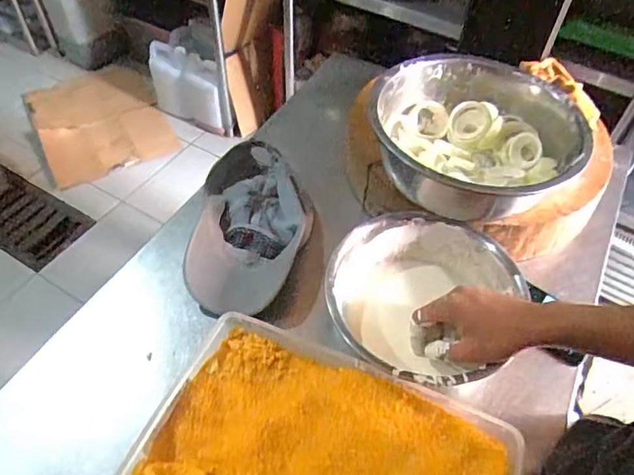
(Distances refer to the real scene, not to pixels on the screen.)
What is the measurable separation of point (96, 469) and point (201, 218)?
12.98 inches

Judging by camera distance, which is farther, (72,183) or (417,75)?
(72,183)

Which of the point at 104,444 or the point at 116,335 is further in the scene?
the point at 116,335

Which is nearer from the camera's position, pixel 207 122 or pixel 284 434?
pixel 284 434

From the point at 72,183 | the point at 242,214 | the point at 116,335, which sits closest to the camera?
the point at 116,335

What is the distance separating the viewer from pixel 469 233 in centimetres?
66.6

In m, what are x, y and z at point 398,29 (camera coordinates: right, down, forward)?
(0.266, -0.682, 1.671)

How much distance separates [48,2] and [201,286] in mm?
1910

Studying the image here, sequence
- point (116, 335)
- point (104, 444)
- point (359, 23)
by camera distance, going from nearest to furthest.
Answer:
1. point (104, 444)
2. point (116, 335)
3. point (359, 23)

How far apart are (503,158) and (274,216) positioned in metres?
0.346

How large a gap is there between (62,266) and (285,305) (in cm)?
129.6

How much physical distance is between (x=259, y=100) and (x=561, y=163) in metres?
1.607

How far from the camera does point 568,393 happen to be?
2.036 ft

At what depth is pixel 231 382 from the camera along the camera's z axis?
57.1 cm

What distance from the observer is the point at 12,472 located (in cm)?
54.5

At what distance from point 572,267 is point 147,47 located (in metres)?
1.820

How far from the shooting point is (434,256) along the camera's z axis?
697mm

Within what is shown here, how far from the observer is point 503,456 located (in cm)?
52.6

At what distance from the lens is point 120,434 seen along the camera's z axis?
577mm

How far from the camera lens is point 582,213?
71.8 centimetres

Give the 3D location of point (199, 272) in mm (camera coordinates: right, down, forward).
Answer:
(-156, 46, 678)

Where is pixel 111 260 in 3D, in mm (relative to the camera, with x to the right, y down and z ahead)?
(-709, 78, 1754)

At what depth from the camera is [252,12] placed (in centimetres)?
170.8
